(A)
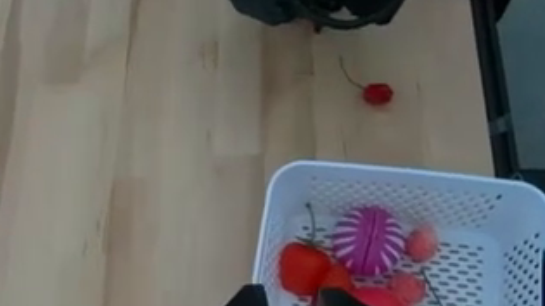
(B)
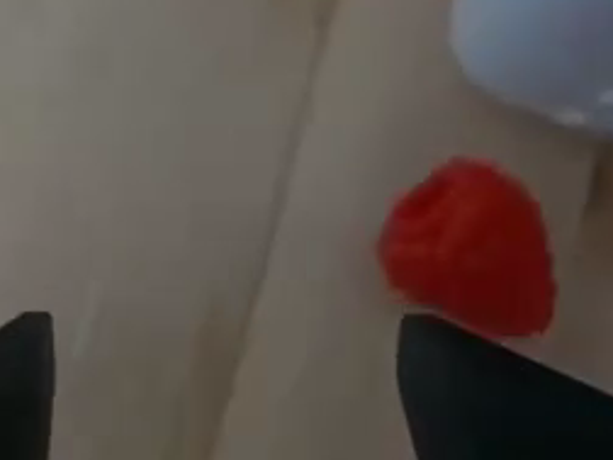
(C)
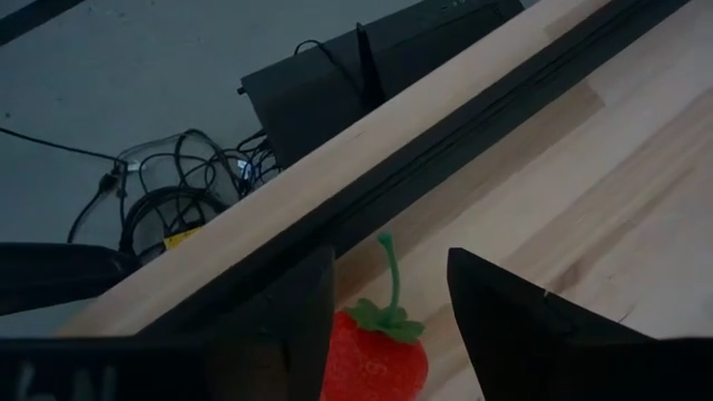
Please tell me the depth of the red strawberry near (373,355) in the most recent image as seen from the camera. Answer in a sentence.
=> The z-distance from the camera to the red strawberry near (373,355) in the most recent image is 12.8 cm.
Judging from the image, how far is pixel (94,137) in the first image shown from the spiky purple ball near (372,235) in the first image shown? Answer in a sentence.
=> A string stretched from pixel (94,137) in the first image shown to the spiky purple ball near (372,235) in the first image shown would measure 28.3 cm.
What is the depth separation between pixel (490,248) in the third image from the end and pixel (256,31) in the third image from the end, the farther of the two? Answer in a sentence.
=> Compared with pixel (490,248) in the third image from the end, pixel (256,31) in the third image from the end is farther from the lens by 11.8 cm.
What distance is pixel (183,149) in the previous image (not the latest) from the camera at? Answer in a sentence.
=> The camera's distance to pixel (183,149) in the previous image (not the latest) comes out to 13.8 cm.
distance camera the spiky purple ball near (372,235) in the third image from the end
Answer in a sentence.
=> The estimated depth of the spiky purple ball near (372,235) in the third image from the end from the camera is 42.9 cm.
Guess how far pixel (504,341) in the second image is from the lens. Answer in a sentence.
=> From the lens, pixel (504,341) in the second image is about 13.6 cm away.
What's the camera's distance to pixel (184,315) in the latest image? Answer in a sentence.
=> The camera is separated from pixel (184,315) in the latest image by 12.9 cm.
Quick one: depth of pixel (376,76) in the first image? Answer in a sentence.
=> The distance between the lens and pixel (376,76) in the first image is 54.4 cm.
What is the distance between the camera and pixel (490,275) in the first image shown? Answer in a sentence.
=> The distance between the lens and pixel (490,275) in the first image shown is 45.0 cm.
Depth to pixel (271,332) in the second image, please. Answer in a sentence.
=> Pixel (271,332) in the second image sits 13.6 cm from the camera.
